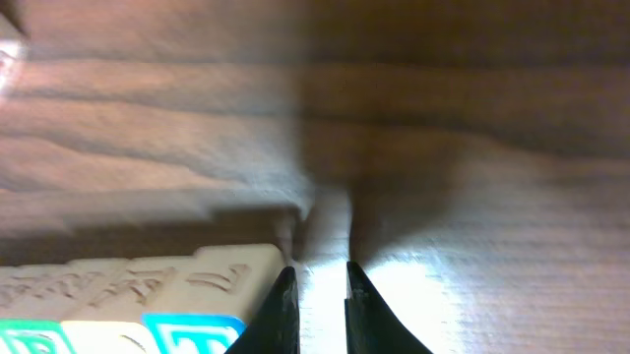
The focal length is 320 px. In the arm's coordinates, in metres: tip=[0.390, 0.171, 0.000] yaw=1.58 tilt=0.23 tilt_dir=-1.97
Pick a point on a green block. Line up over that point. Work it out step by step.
Green block: pixel (33, 337)
Spot straight below the gripper: (317, 273)
Offset right in the picture ≈ -0.082 m
Offset up in the picture ≈ -0.016 m
Picture right, in the arm's axes = (cos(yaw), sin(yaw)) = (cos(1.58), sin(1.58)) = (-0.009, 1.000)
Picture up, in the arm's axes = (-sin(yaw), cos(yaw)) = (-1.000, -0.009)
Move = offset right · picture right + offset up · picture up = -0.082 · (-0.009, 1.000) + (-0.016) · (-1.000, -0.009) = (0.017, -0.082) m
Goal = tip + move = (0.390, 0.171) + (0.017, -0.082) = (0.407, 0.089) m
Length of the move = √(0.017² + (-0.082)²) = 0.084 m
Lined up before moving (within 0.02 m)? 0.084 ≥ 0.02, so no
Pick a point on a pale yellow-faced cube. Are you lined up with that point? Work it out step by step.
Pale yellow-faced cube: pixel (86, 275)
Spot straight below the gripper: (317, 273)
Offset right in the picture ≈ -0.081 m
Offset up in the picture ≈ -0.007 m
Picture right, in the arm's axes = (cos(yaw), sin(yaw)) = (cos(1.58), sin(1.58)) = (-0.009, 1.000)
Picture up, in the arm's axes = (-sin(yaw), cos(yaw)) = (-1.000, -0.009)
Move = offset right · picture right + offset up · picture up = -0.081 · (-0.009, 1.000) + (-0.007) · (-1.000, -0.009) = (0.008, -0.081) m
Goal = tip + move = (0.390, 0.171) + (0.008, -0.081) = (0.398, 0.090) m
Length of the move = √(0.008² + (-0.081)²) = 0.081 m
Lined up (within 0.02 m)? 0.081 ≥ 0.02, so no
